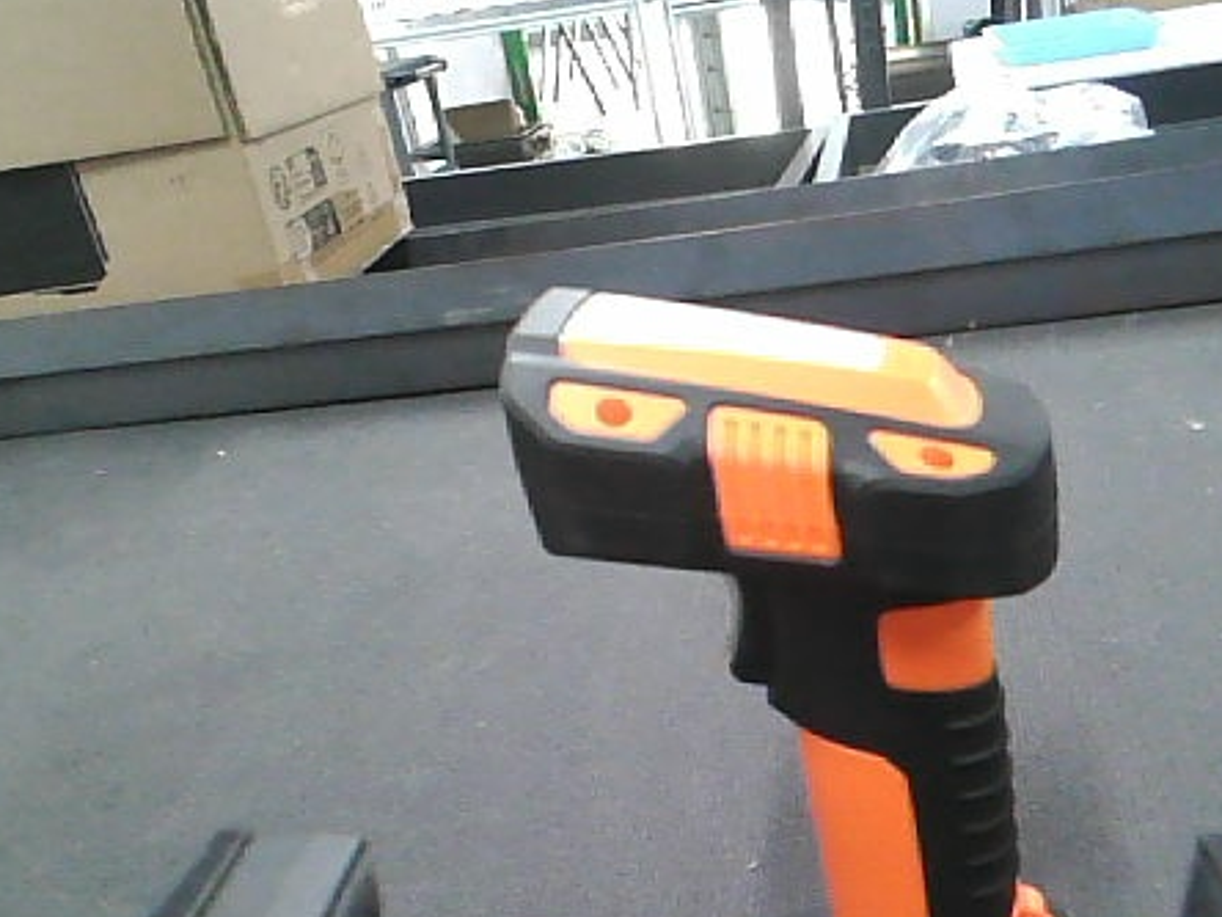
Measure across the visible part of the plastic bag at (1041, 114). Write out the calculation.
Physical size ≈ 26.9 cm
Opposite edges: (902, 133), (1139, 101)
Size in the image = √((1139 - 902)² + (133 - 101)²) = 239 px
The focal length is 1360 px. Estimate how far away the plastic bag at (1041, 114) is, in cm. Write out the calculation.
Distance = focal length · physical size / size in the image = 1360 · 26.9 / 239 = 153.1 cm
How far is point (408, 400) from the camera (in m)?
0.868
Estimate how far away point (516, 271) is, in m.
0.832
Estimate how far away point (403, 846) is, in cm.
44.2
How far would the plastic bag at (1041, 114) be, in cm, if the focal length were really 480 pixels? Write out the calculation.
Distance = focal length · physical size / size in the image = 480 · 26.9 / 239 = 54.0 cm
